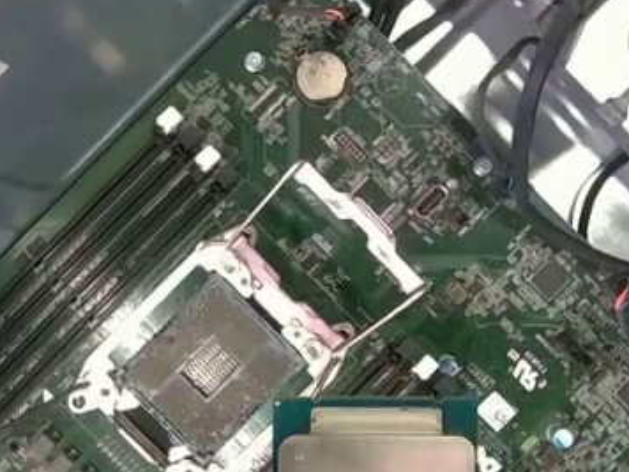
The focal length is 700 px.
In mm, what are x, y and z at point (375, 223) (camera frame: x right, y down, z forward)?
(25, -5, 283)

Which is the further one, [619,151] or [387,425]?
[619,151]

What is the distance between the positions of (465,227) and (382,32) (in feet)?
0.291

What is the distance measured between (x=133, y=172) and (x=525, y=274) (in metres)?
0.164

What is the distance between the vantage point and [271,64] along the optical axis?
0.284m

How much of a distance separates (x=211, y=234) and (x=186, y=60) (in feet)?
0.227

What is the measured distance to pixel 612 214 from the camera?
29.7 cm

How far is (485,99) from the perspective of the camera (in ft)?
0.975

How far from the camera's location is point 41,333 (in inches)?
11.16

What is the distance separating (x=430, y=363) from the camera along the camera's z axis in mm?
266

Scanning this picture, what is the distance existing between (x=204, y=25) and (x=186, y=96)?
0.031 meters

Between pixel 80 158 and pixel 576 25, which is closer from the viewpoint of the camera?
pixel 576 25

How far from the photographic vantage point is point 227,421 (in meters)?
0.282

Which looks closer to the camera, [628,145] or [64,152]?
[628,145]

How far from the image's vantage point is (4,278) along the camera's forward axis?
11.20 inches

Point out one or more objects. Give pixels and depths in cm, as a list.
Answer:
- green board [568,322]: 28.4 cm

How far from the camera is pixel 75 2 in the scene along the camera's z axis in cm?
18.0

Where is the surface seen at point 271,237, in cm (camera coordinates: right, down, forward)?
(-1.7, 0.1, 28.5)
